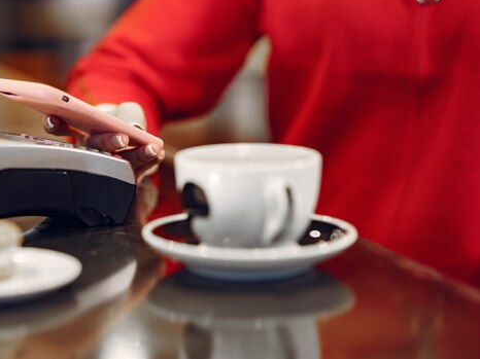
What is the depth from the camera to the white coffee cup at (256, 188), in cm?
96.9
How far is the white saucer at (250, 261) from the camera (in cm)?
95.9
